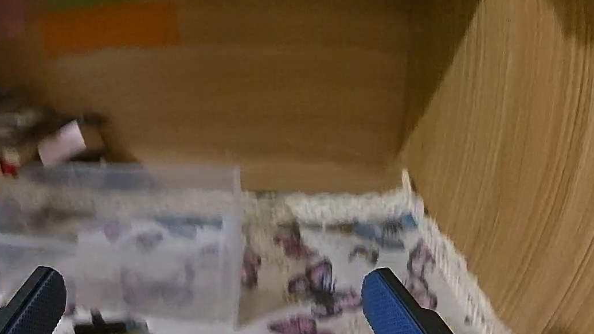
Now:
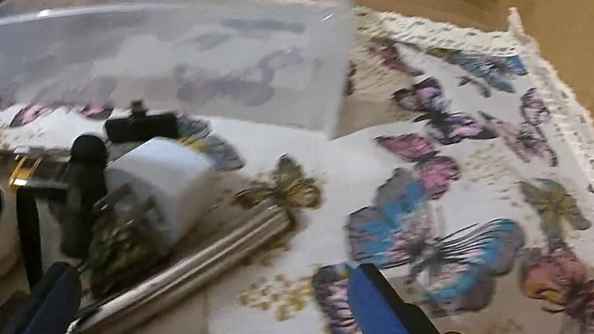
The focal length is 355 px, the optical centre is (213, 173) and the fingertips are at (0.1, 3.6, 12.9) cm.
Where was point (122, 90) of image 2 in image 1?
[82, 292]
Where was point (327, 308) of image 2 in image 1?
out of view
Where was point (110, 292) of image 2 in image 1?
out of view
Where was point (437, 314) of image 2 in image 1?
out of view
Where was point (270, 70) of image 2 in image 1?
[192, 272]
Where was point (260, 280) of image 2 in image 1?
out of view
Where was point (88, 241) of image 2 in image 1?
out of view
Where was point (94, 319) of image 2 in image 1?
out of view
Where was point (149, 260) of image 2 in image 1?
out of view
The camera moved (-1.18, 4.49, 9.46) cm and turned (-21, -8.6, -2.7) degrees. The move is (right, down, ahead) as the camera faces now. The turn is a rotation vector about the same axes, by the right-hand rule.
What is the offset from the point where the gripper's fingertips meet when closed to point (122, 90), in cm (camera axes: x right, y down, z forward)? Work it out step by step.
Match in image 1: (82, 292)
Lens distortion: too large to triangulate
Estimated depth ≈ 21.6 cm
Right of the camera ≈ -5.8 cm
Down from the camera ≈ -5.3 cm
From the fingertips = (right, down, depth) - fingertips = (-5.8, -5.3, 21.6) - (0.1, 3.6, 12.9) = (-5.9, -8.9, 8.7) cm
Would closing now pinch that exact spot? no
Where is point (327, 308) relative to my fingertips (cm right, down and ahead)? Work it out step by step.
Match in image 1: out of view, so can't triangulate
Estimated depth ≈ 12.6 cm
Right of the camera ≈ 4.5 cm
Down from the camera ≈ 5.2 cm
From the fingertips = (right, down, depth) - fingertips = (4.5, 5.2, 12.6) - (0.1, 3.6, 12.9) = (4.4, 1.6, -0.3) cm
Would closing now pinch that exact spot? maybe
